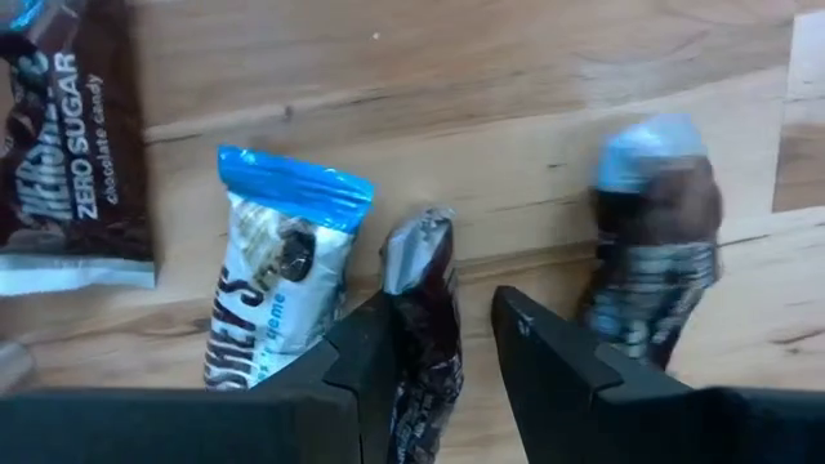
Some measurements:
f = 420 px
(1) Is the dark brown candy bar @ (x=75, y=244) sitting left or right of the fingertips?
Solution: Left.
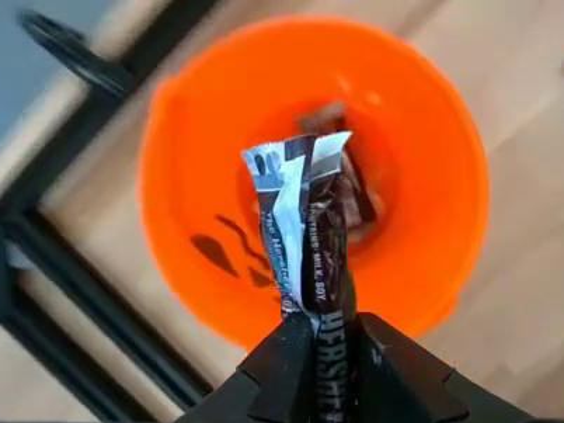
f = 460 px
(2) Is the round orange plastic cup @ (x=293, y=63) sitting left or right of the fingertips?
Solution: Left.
